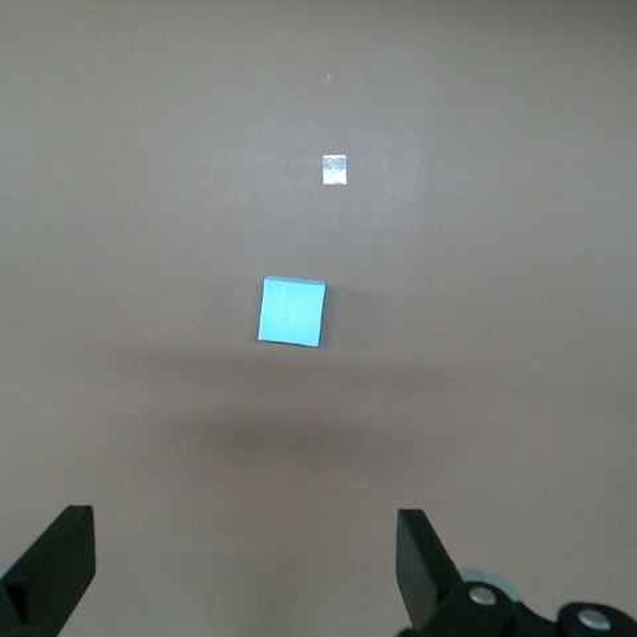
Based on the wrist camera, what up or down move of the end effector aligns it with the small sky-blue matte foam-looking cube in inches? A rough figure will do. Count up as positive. 2
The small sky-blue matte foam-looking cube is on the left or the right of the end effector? right
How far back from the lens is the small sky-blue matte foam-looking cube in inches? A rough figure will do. 20
